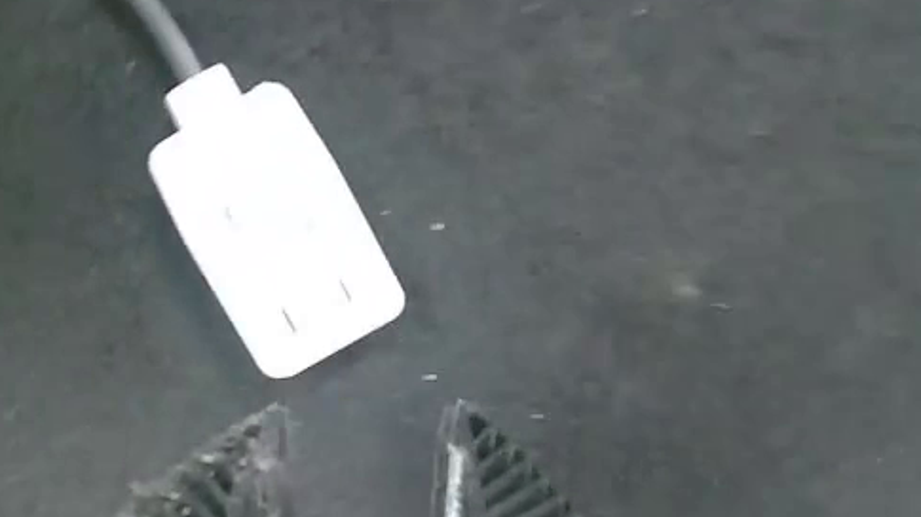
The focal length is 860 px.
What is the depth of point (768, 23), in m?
0.183
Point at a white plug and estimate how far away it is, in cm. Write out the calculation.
Location: (274, 227)
Opposite edges: (192, 78), (340, 348)
Span in pixels = √((340 − 192)² + (348 − 78)²) = 308 px
Real span ≈ 5.9 cm
Distance = focal length × real span / span in pixels = 860 × 5.9 / 308 = 16.5 cm
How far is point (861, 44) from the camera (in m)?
0.187
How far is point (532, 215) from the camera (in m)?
0.184
